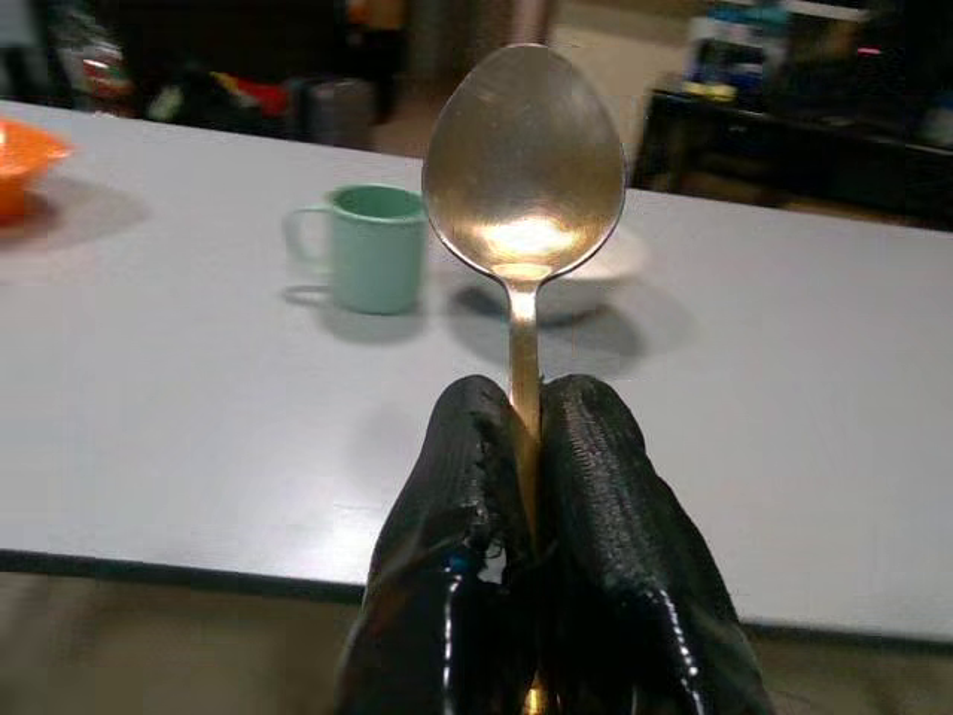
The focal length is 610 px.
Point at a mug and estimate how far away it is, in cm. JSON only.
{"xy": [373, 267], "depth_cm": 43.3}
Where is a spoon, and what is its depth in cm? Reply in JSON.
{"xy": [524, 167], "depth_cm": 13.0}
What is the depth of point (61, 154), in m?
0.529
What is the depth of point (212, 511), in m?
0.286
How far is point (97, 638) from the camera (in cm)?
89.2
